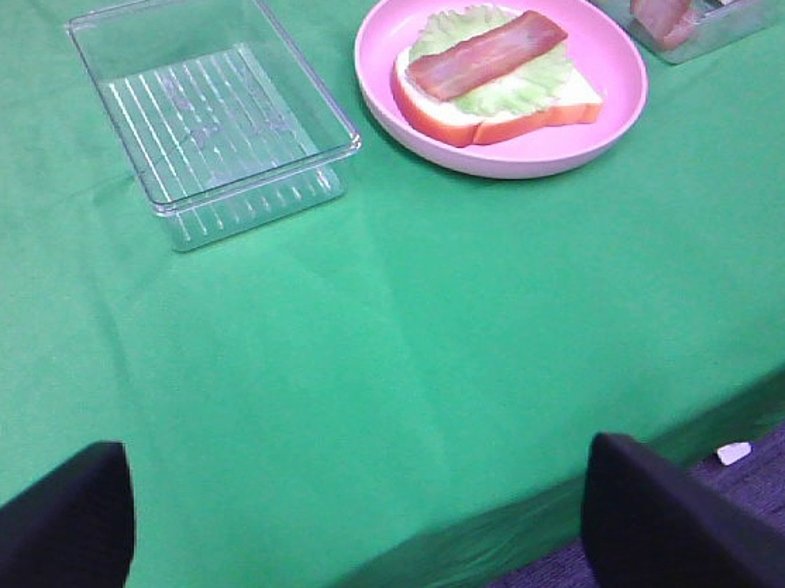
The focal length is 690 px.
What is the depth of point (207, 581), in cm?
33.0
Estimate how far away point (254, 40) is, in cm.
52.2
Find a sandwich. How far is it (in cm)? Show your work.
Pixel: (489, 74)
Endpoints: (394, 93), (568, 55)
Span in pixels = sqrt((568 - 394)^2 + (93 - 55)^2) = 178 px
Actual span: about 13.1 cm
Depth = focal length * actual span / span in pixels = 690 * 13.1 / 178 = 50.8 cm
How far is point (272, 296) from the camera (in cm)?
41.9
